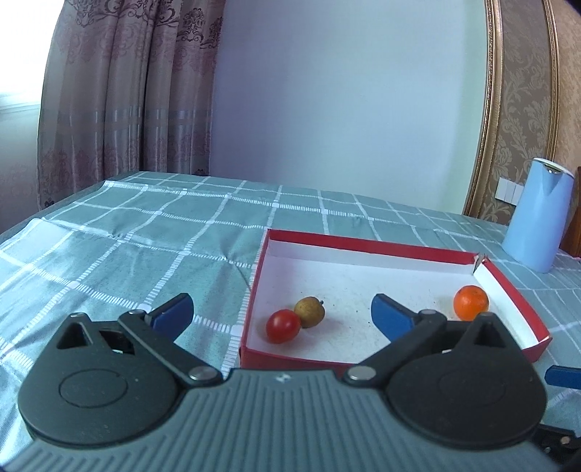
the surface at x=129, y=242 depth value	0.310 m.
which farther the brown fruit located at x=309, y=307 vs the red tray located at x=363, y=247	The red tray.
the surface at x=171, y=120 distance to camera	1.063 m.
the surface at x=258, y=305 observed depth	0.241 m.
real distance the surface at x=171, y=120 to the surface at x=149, y=183	0.659 m.
closest between the surface at x=413, y=297 and the surface at x=315, y=164	The surface at x=413, y=297.
depth of the surface at x=312, y=181	1.207 m.
